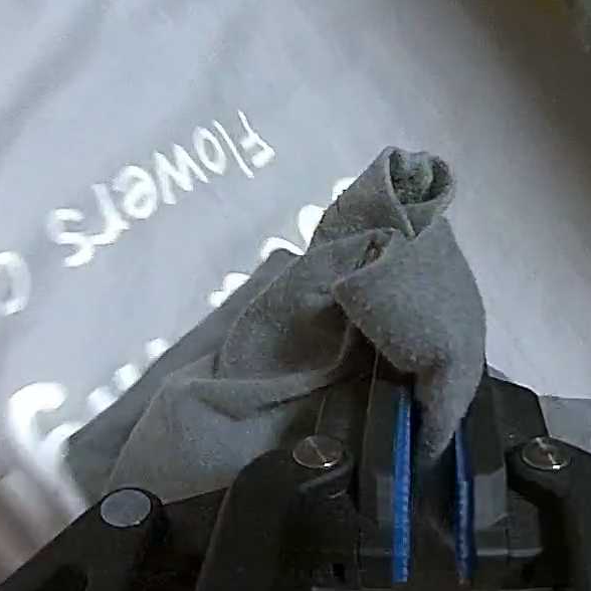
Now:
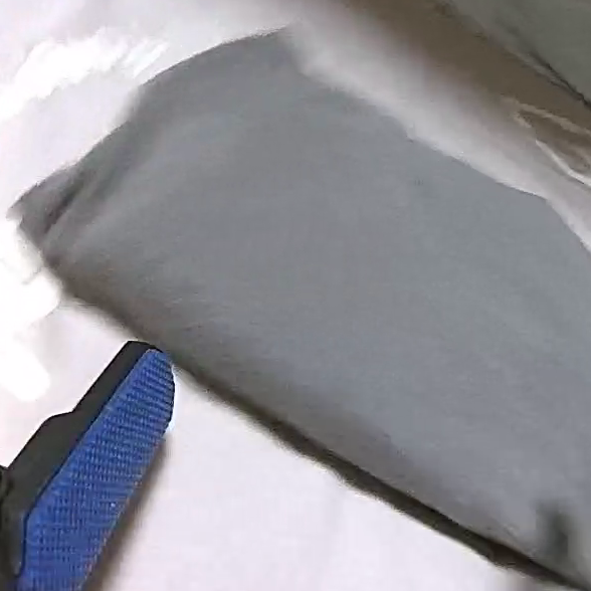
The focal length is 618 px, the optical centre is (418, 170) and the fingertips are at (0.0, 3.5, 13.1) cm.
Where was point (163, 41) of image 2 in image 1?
[282, 130]
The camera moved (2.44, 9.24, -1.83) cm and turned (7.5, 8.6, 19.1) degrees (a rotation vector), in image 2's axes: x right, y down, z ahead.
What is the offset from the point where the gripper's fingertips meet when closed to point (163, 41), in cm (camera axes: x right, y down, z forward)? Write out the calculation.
In image 1: (282, 130)
Lens distortion: significant, but it mostly cancels in the depth
Corrected for the turn = (282, 130) rotated by (-7.5, -8.6, -19.1) degrees = (189, 275)
Disparity in y = 275 - 41 = 234 px
Pixels from centre = 275 - 170 = 105 px
Depth = (focal length * move down - pixels from centre * move ahead) / disparity = (618 * 9.24 - 105 * (-1.83)) / 234 = (5710.32 - (-192.15)) / 234 = 5902.47 / 234 = 25.2 cm
Right of the camera ~ -11.3 cm
Down from the camera ~ -5.7 cm
Offset = (right, down, depth) - fingertips = (-11.3, -5.7, 25.2) - (0.0, 3.5, 13.1) = (-11.3, -9.2, 12.1) cm
Between the fingers? no
